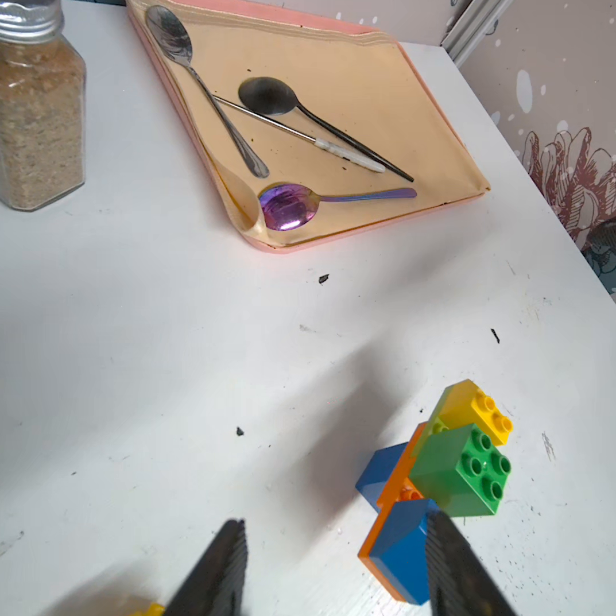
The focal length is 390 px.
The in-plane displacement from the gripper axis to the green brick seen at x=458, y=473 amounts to 2.5 in to the right and 2.6 in down.
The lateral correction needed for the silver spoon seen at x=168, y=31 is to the left.
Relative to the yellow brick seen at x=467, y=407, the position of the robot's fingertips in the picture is lower.
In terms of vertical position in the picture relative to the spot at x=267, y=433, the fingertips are further down.
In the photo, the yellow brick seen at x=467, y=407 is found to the right of the gripper.
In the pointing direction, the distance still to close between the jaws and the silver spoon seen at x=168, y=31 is 13.1 in.
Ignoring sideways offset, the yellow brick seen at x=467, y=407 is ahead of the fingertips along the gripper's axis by 4.6 in.
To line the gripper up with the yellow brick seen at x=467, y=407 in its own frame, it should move 3.1 in to the right and 2.4 in down.
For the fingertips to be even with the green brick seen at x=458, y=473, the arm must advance 3.0 in.
